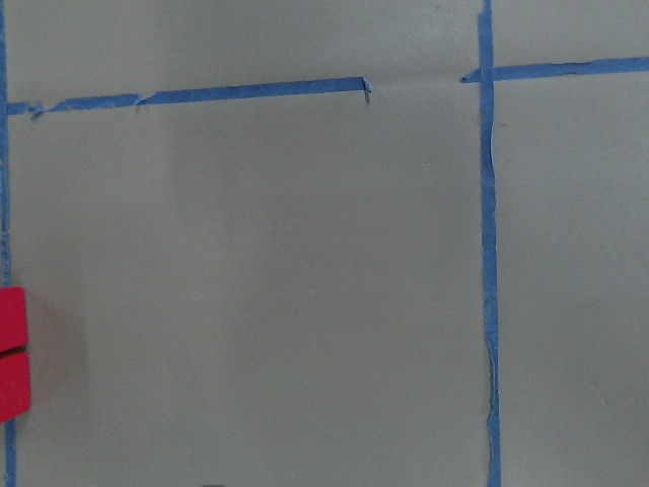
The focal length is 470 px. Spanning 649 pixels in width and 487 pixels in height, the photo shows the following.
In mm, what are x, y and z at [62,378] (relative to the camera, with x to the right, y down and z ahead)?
(-221, 115, 392)

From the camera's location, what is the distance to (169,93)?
378 millimetres

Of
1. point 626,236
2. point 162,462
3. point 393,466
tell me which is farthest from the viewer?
point 162,462

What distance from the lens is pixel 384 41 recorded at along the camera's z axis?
0.356 m

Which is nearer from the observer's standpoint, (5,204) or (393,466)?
(393,466)

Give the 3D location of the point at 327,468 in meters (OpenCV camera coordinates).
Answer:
(0.001, 0.175, 0.364)

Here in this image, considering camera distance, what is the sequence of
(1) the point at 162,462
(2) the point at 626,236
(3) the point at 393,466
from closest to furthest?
(2) the point at 626,236 → (3) the point at 393,466 → (1) the point at 162,462

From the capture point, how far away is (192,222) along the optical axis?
0.376 meters

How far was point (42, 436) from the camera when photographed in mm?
395

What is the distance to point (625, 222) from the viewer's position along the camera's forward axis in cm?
33.4

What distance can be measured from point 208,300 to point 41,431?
186 millimetres

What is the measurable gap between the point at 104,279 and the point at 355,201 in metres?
0.216

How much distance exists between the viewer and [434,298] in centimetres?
35.2

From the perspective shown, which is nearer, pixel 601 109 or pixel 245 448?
pixel 601 109

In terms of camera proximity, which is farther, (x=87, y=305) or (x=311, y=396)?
(x=87, y=305)

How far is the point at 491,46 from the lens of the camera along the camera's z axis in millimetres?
346

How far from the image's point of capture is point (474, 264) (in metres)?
0.348

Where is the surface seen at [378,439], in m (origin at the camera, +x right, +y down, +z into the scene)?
(0.040, 0.151, 0.358)

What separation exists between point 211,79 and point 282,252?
0.149 meters

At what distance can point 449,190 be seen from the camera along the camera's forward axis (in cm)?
35.0

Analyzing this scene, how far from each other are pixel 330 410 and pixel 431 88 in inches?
10.12

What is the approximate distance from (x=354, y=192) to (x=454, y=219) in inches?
3.07

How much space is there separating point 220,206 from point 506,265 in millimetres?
223
